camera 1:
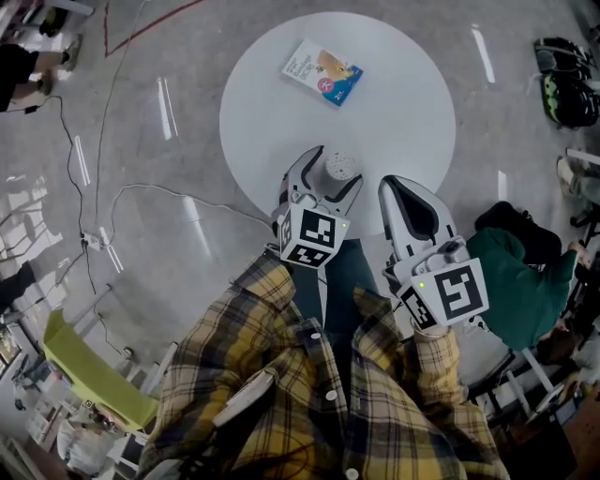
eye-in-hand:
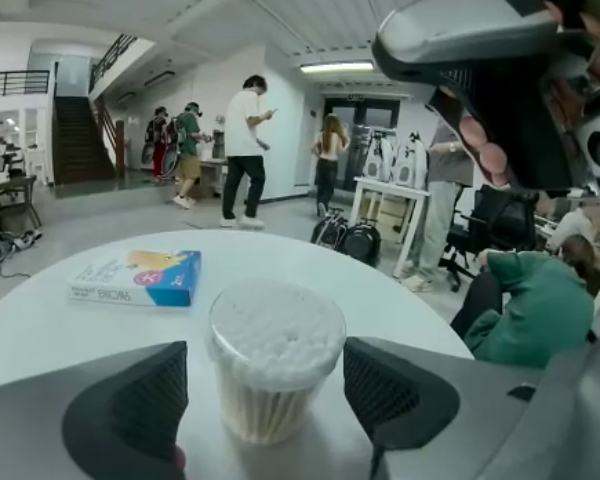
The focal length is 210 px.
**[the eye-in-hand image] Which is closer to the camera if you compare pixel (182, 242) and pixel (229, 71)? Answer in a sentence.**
The closer one is pixel (182, 242).

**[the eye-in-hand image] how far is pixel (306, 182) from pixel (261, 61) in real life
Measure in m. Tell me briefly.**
About 2.92 metres, straight-line.

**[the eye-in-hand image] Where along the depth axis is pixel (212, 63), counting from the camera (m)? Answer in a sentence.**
I'd say 2.98 metres.

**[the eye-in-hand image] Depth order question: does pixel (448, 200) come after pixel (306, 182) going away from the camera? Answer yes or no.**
no

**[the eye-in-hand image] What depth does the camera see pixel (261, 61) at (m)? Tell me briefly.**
2.69 metres, roughly.

